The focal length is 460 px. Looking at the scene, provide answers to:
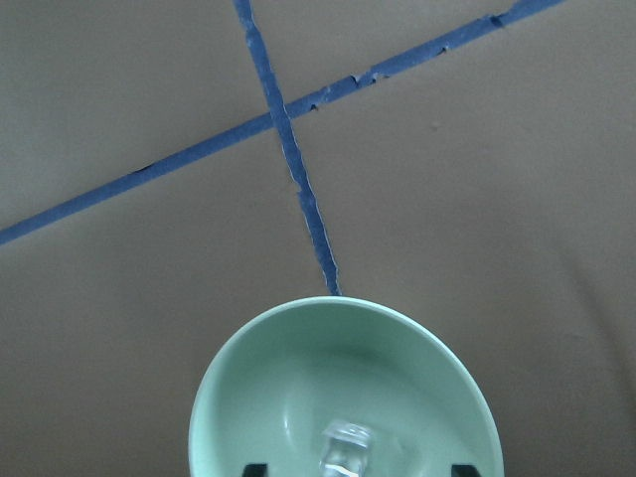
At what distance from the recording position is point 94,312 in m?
0.297

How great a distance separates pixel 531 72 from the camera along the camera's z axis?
0.237 meters

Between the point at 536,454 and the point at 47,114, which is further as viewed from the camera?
the point at 47,114

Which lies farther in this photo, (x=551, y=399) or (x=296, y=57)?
(x=296, y=57)

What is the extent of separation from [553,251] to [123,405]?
26.4cm

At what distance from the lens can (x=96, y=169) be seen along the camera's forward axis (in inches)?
11.96

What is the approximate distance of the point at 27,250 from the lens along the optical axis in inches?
12.39

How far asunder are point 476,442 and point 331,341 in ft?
0.259

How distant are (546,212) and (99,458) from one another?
0.983ft

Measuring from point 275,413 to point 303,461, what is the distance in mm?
29

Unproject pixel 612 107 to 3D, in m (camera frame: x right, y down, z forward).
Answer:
(0.145, -0.064, 0.226)

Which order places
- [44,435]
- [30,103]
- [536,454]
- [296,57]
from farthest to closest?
[30,103], [44,435], [296,57], [536,454]

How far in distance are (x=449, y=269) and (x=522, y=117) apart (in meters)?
0.087

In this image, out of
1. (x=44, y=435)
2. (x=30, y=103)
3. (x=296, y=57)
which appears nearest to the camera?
(x=296, y=57)

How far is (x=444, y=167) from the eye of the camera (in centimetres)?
24.5

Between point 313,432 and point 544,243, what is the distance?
15.3 centimetres

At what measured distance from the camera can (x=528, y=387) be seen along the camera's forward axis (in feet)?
0.746

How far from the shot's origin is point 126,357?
28.8 cm

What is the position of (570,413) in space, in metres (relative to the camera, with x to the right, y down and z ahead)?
(0.122, 0.086, 0.222)

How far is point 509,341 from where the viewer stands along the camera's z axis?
231mm

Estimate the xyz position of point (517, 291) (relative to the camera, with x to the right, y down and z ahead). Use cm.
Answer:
(10.0, 2.8, 23.2)

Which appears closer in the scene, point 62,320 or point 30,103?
point 62,320

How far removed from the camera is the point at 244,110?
0.279 m
